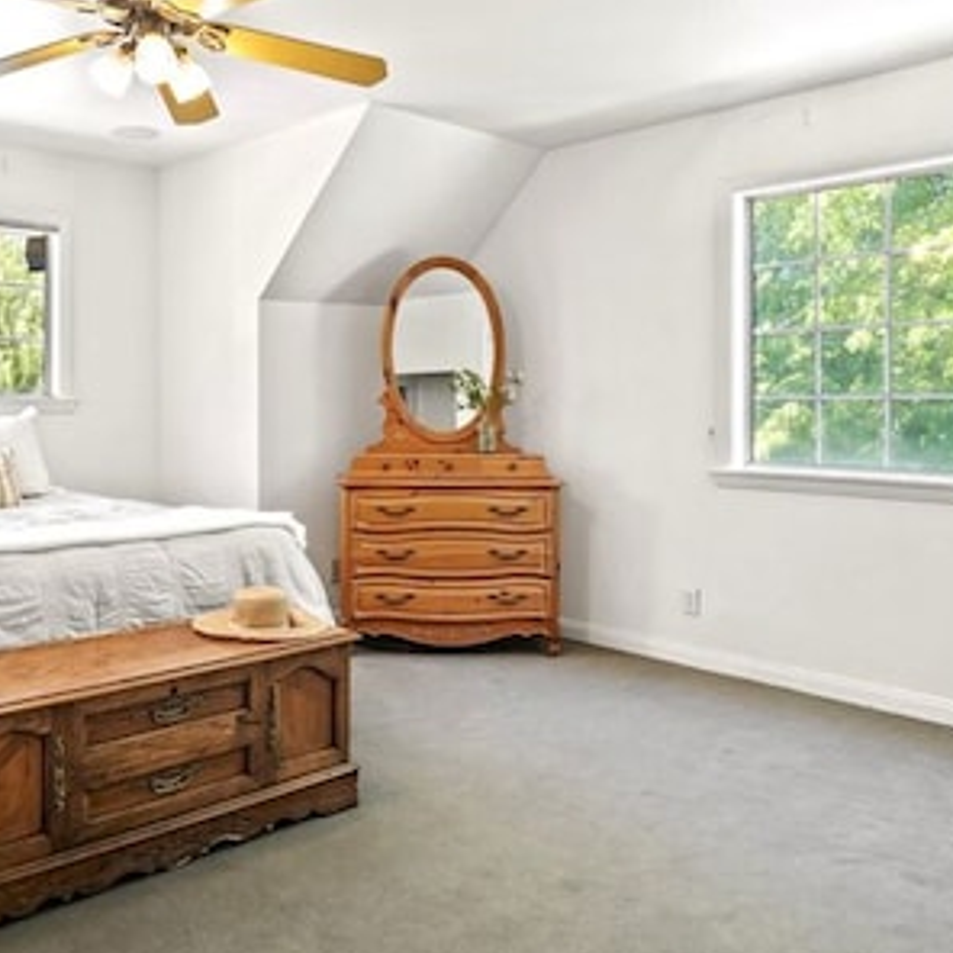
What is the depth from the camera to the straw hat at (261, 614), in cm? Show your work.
Opposite edges: (191, 620), (330, 621)
Actual size parallel to the image plane ≈ 39.5 cm
Size in pixels = sqrt((330 - 191)^2 + (621 - 620)^2) = 139 px
Focal length ≈ 1050 px
Distance = focal length * actual size / size in pixels = 1050 * 39.5 / 139 = 298.4 cm
